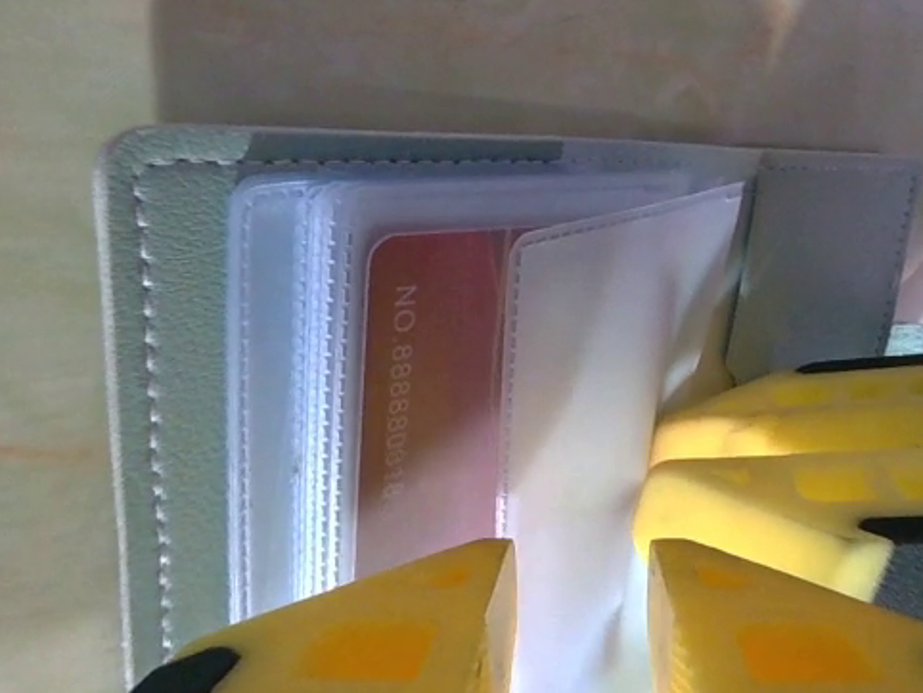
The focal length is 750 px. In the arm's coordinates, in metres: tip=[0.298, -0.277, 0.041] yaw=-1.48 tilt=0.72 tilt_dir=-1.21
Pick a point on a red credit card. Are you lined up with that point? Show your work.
Red credit card: pixel (439, 391)
Spot straight below the gripper: (512, 478)
Gap right in the image ≈ -0.010 m
Gap up in the image ≈ 0.018 m
Image right, in the arm's axes = (cos(yaw), sin(yaw)) = (cos(-1.48), sin(-1.48)) = (0.091, -0.996)
Image up, in the arm's axes = (-sin(yaw), cos(yaw)) = (0.996, 0.091)
Move = gap right × image right + gap up × image up = -0.010 × (0.091, -0.996) + 0.018 × (0.996, 0.091) = (0.017, 0.012) m
New position = tip + move = (0.298, -0.277) + (0.017, 0.012) = (0.315, -0.265) m
Distance to move = √(0.017² + 0.012²) = 0.021 m
Lined up (within 0.02 m)? 0.021 ≥ 0.02, so no
